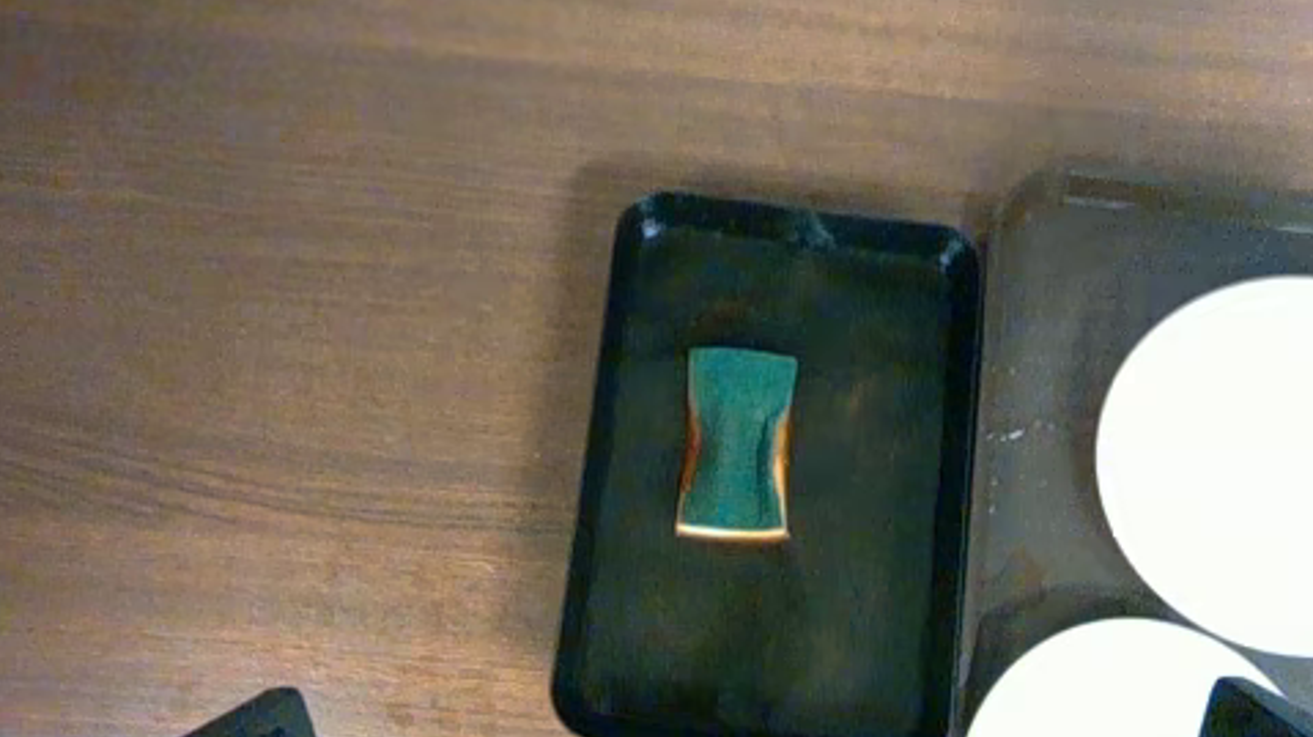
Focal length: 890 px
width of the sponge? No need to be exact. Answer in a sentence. I'd estimate 5 cm.
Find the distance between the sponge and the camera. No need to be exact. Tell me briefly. 45 cm.
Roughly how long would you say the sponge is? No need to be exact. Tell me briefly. 10 cm.
